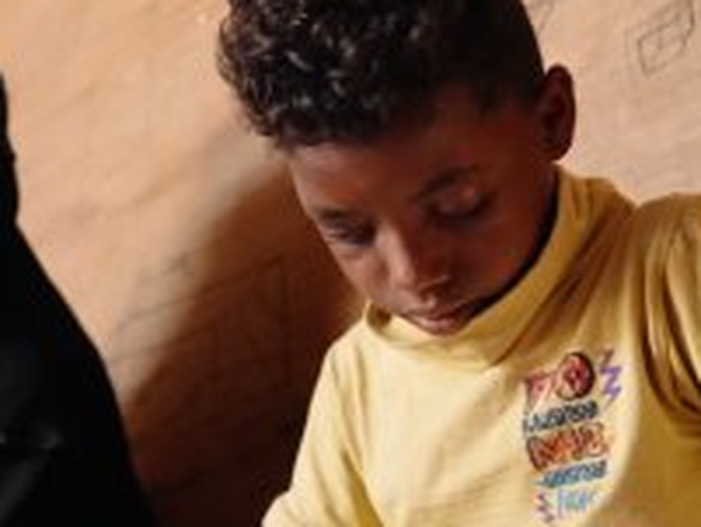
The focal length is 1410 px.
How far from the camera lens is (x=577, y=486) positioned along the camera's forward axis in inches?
39.8

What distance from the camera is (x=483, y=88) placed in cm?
102

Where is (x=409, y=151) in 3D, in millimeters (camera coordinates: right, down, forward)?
(40, -77, 991)

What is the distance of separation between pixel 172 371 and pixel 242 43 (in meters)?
0.87

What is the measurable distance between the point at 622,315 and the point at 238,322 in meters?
0.82

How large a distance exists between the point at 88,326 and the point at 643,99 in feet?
3.39

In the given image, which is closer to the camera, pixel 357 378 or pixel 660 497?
pixel 660 497

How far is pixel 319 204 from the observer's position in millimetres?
1043

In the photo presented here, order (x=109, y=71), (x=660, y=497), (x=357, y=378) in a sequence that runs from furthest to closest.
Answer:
(x=109, y=71), (x=357, y=378), (x=660, y=497)

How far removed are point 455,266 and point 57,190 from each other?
133 centimetres

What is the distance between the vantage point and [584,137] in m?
1.39

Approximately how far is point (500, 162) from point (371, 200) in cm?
9

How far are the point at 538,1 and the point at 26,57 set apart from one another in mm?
1165

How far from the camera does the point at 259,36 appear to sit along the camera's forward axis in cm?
105

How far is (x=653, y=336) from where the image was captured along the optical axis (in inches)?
39.6

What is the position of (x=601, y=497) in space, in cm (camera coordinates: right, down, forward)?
(17, 16, 99)

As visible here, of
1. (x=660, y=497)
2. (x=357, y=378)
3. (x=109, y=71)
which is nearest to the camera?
(x=660, y=497)

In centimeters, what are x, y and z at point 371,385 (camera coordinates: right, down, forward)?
(2, 10, 121)

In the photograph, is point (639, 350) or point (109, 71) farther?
point (109, 71)

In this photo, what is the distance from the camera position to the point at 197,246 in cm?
188

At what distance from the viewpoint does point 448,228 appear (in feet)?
3.33

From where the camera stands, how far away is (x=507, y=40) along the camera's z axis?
1057 mm
